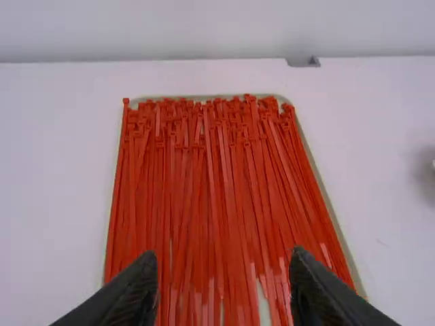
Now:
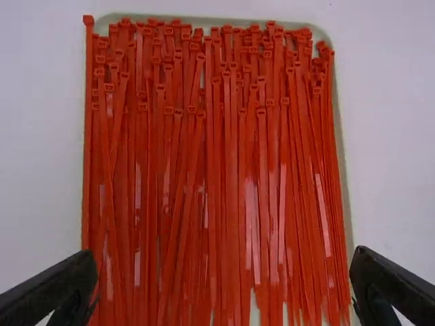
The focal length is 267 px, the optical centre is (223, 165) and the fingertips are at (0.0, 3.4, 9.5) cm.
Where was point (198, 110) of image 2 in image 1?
[200, 145]
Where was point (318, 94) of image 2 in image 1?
[287, 130]
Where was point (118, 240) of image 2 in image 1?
[137, 238]
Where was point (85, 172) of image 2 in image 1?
[115, 187]
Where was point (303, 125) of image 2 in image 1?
[280, 149]
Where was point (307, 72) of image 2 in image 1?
[276, 119]
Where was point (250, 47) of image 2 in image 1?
[234, 108]
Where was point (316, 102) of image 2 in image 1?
[287, 135]
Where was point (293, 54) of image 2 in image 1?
[265, 110]
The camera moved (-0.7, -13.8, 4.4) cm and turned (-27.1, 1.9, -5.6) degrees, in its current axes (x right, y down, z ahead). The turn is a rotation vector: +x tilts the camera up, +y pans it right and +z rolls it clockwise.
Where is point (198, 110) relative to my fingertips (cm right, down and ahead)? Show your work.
Match in image 1: (200, 145)
Lens distortion: small
With the camera's turn undone = (200, 145) rotated by (27.1, -1.9, 5.6) degrees = (196, -1)
Disparity in y = -1 - 110 = -111 px
Pixels from centre = -1 - 165 = -166 px
Depth = (focal length · move down - pixels from centre · move ahead) / disparity = (267 · (-13.8) - (-166) · 4.4) / (-111) = (-3684.6 - (-730.4)) / (-111) = -2954.2 / (-111) = 26.6 cm
Right of the camera = (x - centre x) · depth / focal length = (198 - 223) · 26.6 / 267 = -2.5 cm
Down from the camera = (y - centre y) · depth / focal length = (110 - 165) · 26.6 / 267 = -5.5 cm
From the fingertips = (right, down, depth) - fingertips = (-2.5, -5.5, 26.6) - (0.0, 3.4, 9.5) = (-2.5, -8.9, 17.1) cm
If I closed now, would that point be between the fingertips? no
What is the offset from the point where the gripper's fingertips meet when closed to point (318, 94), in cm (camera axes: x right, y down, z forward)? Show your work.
Match in image 1: (287, 130)
Lens distortion: small
With the camera's turn undone = (287, 130) rotated by (27.1, -1.9, 5.6) degrees = (300, -10)
Disparity in y = -10 - 94 = -104 px
Pixels from centre = -10 - 165 = -175 px
Depth = (focal length · move down - pixels from centre · move ahead) / disparity = (267 · (-13.8) - (-175) · 4.4) / (-104) = (-3684.6 - (-770)) / (-104) = -2914.6 / (-104) = 28.0 cm
Right of the camera = (x - centre x) · depth / focal length = (318 - 223) · 28.0 / 267 = 10.0 cm
Down from the camera = (y - centre y) · depth / focal length = (94 - 165) · 28.0 / 267 = -7.4 cm
From the fingertips = (right, down, depth) - fingertips = (10.0, -7.4, 28.0) - (0.0, 3.4, 9.5) = (10.0, -10.8, 18.5) cm
If I closed now, would that point be between the fingertips? no
